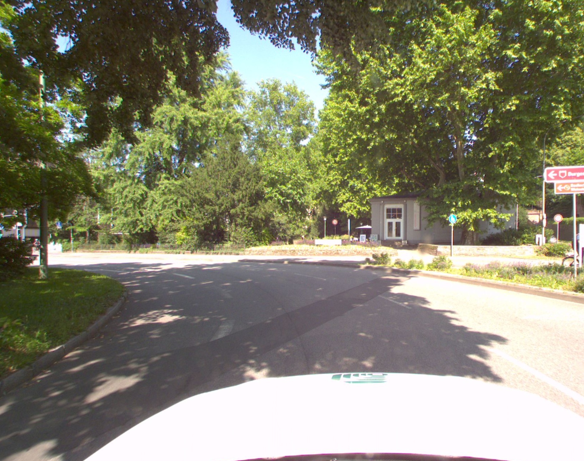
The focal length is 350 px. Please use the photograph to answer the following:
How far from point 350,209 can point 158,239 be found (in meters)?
31.3

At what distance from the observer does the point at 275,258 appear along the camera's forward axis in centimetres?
2604

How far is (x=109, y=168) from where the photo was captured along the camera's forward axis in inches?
1594

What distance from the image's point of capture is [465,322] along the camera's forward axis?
5.79 m

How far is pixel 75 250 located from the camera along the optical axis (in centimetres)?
4831

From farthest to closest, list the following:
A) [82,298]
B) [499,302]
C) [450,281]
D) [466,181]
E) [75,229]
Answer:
[75,229], [466,181], [450,281], [82,298], [499,302]

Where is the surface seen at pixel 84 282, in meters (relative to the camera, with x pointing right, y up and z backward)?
(-7.17, -1.84, -13.87)

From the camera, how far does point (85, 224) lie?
4861 cm

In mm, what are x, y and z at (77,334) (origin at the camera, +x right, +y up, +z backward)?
(-3288, -1626, -6136)

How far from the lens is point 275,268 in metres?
18.5

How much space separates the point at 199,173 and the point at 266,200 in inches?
303

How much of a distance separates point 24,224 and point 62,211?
4.48 metres

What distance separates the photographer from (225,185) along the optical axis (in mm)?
35672

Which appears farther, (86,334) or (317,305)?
(317,305)

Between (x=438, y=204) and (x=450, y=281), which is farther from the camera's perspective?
(x=438, y=204)

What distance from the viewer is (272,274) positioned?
15.5 metres

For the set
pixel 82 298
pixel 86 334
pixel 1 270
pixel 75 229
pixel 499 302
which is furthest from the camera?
pixel 75 229

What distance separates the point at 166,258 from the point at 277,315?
25.6 metres

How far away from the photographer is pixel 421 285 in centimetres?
1035

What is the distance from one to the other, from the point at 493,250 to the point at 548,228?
1001cm

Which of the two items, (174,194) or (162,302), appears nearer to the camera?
(162,302)

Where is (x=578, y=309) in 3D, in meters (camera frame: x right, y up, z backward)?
(5.92, -1.61, -6.20)

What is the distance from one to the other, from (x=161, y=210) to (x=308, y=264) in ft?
85.0
